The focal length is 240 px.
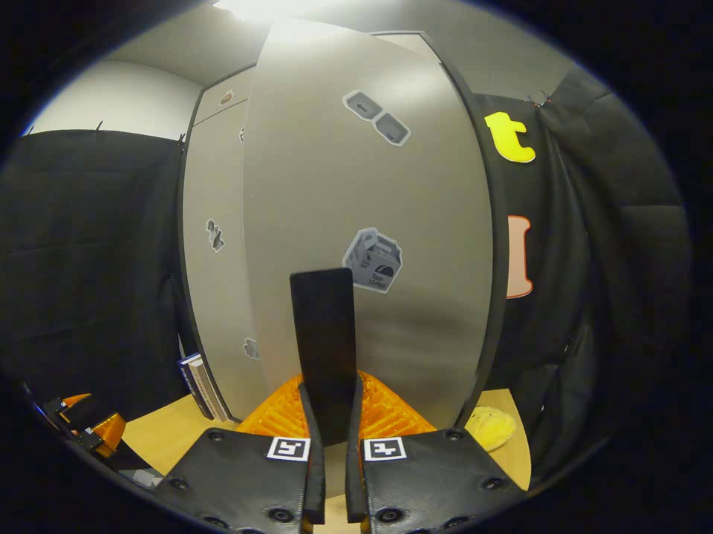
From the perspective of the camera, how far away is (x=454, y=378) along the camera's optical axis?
245 mm

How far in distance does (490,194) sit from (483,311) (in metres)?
0.146

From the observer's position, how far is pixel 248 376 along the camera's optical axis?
0.368m

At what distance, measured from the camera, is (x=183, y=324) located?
1016 mm

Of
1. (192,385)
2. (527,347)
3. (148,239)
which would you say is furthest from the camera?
(148,239)

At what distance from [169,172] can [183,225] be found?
118.6 centimetres

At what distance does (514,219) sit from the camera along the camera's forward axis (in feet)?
2.349

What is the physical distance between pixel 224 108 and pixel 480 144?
1.478 ft

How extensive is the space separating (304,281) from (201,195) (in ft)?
1.221

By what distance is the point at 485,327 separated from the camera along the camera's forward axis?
0.796 feet

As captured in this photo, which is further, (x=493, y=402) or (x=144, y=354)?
(x=144, y=354)

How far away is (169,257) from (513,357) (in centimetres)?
175.2

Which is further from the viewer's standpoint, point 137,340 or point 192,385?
point 137,340

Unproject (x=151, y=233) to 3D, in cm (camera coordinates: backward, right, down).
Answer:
(-92.9, -109.7, -22.0)

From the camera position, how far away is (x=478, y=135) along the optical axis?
216 millimetres

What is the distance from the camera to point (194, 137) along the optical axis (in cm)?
34.0

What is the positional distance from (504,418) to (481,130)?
705 millimetres

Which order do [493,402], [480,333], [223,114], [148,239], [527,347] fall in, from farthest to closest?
[148,239]
[527,347]
[493,402]
[223,114]
[480,333]

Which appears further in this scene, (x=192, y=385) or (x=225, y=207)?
(x=192, y=385)

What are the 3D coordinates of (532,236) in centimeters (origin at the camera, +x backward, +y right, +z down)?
(-70.1, 65.3, -12.8)

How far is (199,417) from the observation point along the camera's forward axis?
50.8cm

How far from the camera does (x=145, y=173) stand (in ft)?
2.824

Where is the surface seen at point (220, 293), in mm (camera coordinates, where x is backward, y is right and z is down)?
(-351, -224, 49)
